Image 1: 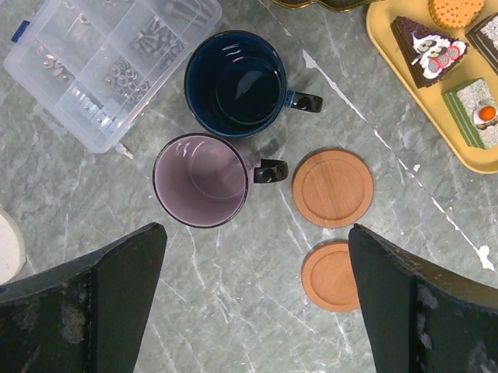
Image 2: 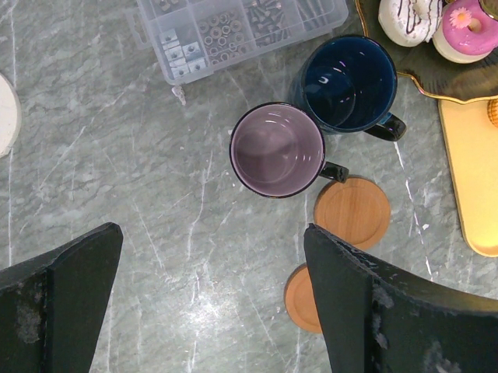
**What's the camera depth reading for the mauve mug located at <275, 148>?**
394 mm

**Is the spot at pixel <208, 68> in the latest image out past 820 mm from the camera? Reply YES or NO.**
NO

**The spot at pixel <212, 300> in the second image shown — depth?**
408 mm

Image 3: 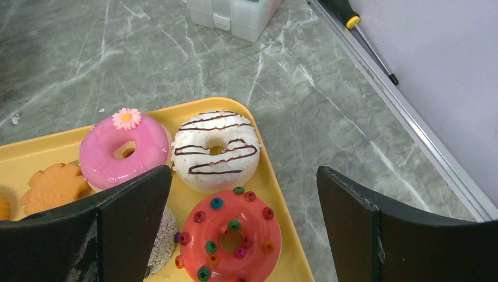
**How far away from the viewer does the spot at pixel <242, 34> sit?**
288 mm

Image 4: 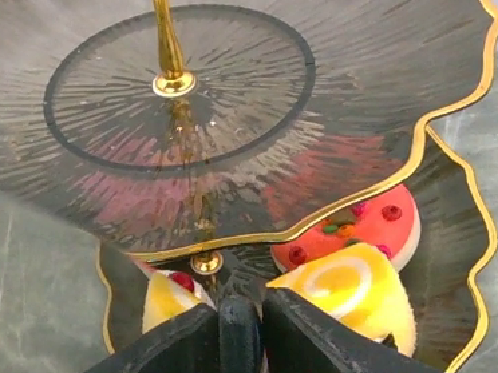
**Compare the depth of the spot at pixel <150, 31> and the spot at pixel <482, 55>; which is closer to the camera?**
The spot at pixel <482, 55>

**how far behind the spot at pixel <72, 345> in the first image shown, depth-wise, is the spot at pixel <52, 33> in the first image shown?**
267 mm

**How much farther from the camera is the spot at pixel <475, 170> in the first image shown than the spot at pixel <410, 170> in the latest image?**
184 mm

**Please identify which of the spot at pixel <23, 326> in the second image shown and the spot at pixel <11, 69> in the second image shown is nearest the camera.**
The spot at pixel <23, 326> in the second image shown

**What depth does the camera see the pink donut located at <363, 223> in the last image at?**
265 mm

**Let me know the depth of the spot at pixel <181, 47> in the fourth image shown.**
235 mm

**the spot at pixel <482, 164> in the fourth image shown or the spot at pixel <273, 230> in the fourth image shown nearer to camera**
The spot at pixel <273, 230> in the fourth image shown

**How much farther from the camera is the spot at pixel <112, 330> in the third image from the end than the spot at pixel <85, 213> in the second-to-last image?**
329 mm

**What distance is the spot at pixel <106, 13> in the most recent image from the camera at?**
251 mm

